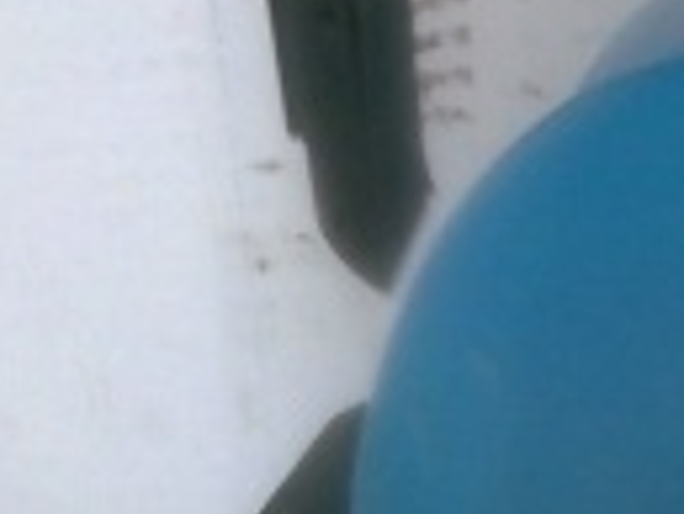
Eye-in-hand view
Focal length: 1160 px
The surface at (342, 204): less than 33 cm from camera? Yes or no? yes
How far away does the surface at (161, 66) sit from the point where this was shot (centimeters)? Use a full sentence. The z-distance from the camera to the surface at (161, 66) is 38.2 cm.
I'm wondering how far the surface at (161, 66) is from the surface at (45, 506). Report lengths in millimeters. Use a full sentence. Measured point to point, the surface at (45, 506) and the surface at (161, 66) are 163 mm apart.
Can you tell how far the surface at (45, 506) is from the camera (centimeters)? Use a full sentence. The surface at (45, 506) sits 43.7 cm from the camera.
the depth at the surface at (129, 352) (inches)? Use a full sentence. The surface at (129, 352) appears at a camera distance of 16.2 in.
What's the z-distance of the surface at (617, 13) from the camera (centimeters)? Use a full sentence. The camera sees the surface at (617, 13) at a depth of 33.2 cm.
